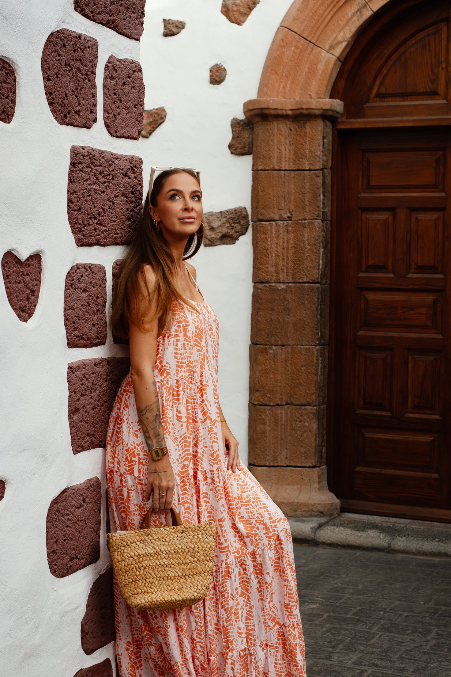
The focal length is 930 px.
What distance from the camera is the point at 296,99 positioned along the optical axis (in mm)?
5152

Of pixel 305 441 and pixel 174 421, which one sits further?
pixel 305 441

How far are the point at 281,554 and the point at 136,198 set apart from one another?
1.22m

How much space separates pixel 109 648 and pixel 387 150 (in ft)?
11.2

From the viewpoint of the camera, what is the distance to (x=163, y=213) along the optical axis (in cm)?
290

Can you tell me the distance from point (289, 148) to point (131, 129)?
8.16 feet

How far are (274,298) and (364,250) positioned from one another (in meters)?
0.60

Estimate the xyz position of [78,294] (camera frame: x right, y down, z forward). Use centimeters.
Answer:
(-42, -13, 266)

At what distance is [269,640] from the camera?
9.73 ft

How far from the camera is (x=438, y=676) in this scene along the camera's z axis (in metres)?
3.34

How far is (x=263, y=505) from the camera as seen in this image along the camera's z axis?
3.01 meters

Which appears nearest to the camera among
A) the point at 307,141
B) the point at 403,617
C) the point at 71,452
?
the point at 71,452

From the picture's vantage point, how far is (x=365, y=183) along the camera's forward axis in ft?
17.6

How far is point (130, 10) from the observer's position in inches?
111

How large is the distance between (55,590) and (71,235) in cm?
99

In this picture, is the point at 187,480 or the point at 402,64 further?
the point at 402,64

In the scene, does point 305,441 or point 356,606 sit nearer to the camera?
point 356,606

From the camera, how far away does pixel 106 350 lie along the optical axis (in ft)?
9.24

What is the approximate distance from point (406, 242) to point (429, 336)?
21.7 inches

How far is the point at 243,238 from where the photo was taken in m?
5.38

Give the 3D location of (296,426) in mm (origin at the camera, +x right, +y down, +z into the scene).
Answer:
(406, 502, 5290)

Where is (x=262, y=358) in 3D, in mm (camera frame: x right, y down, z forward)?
(210, 113, 5320)

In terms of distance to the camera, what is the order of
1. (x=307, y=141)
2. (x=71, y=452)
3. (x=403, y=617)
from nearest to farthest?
1. (x=71, y=452)
2. (x=403, y=617)
3. (x=307, y=141)
